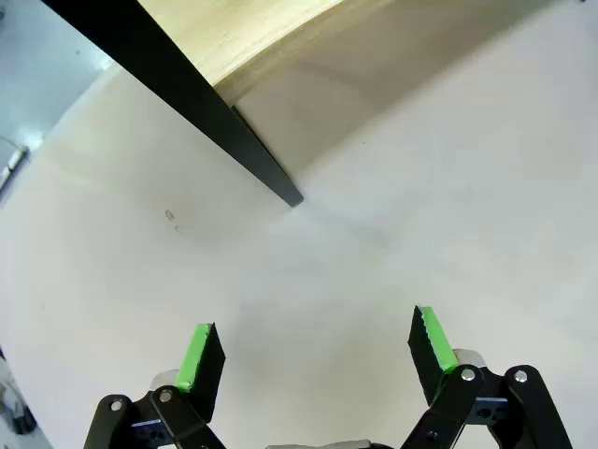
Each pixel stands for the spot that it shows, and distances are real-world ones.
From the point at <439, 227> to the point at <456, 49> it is 6.1 in.
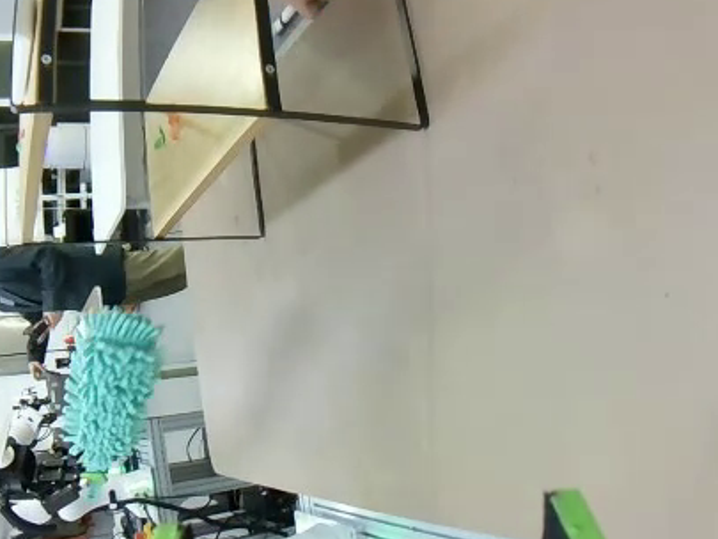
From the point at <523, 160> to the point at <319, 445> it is 18.8 in.
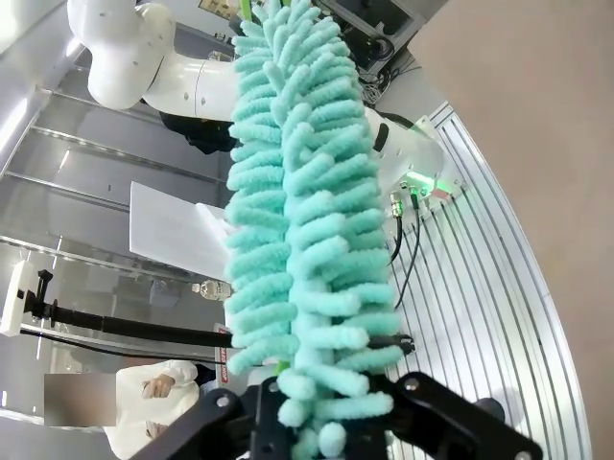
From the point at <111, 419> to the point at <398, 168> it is 52.0 in.
